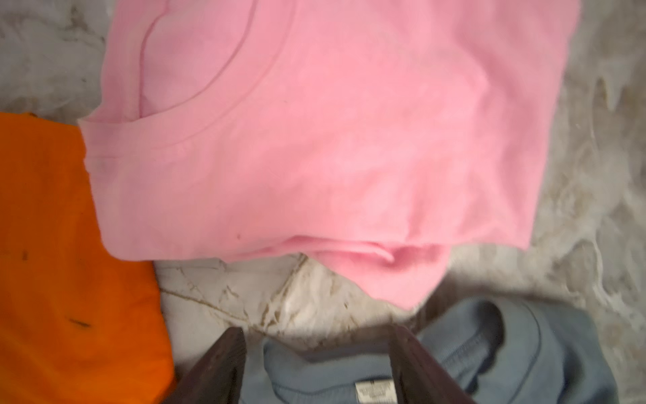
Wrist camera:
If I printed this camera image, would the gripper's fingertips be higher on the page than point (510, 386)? Yes.
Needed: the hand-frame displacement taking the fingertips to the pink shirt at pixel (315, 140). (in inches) Left: 0.1 in, up: 2.5 in, forward: 2.5 in.
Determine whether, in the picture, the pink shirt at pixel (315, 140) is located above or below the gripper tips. Above.
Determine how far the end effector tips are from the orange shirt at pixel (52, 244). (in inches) Approx. 6.5 in.
